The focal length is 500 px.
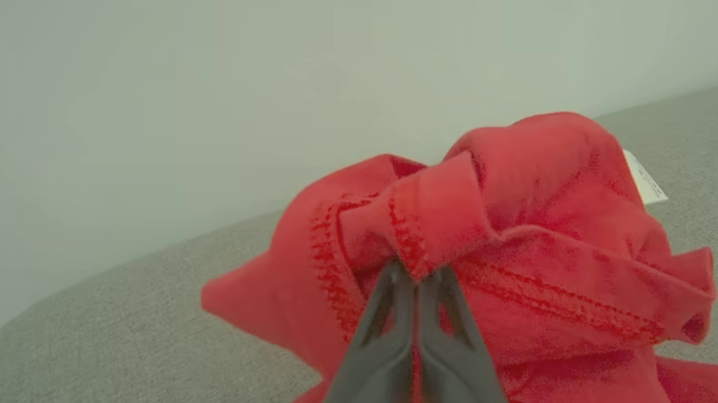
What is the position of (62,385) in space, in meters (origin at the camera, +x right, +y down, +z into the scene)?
(-0.138, 0.086, 0.246)

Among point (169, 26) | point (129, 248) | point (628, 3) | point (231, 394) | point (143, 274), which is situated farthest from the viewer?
point (628, 3)

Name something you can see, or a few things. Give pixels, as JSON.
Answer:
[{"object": "clothing", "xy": [559, 262]}]

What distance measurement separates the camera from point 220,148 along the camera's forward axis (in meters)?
0.406

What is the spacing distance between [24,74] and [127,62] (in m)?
0.057

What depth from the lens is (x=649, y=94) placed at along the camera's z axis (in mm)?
561

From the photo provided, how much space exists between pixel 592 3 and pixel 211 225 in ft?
1.302

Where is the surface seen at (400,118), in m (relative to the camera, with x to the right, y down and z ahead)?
(0.039, -0.073, 0.452)

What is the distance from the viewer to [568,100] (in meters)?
0.512

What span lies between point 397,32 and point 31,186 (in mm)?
281

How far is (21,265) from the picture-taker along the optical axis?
0.392 metres

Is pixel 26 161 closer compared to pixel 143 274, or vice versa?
pixel 143 274

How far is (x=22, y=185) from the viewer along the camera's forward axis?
0.366m

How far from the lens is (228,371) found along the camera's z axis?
0.231 m

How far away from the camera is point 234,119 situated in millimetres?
400

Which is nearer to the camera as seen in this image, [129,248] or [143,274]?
[143,274]

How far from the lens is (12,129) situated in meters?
0.350

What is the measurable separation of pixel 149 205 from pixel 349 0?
21.3cm
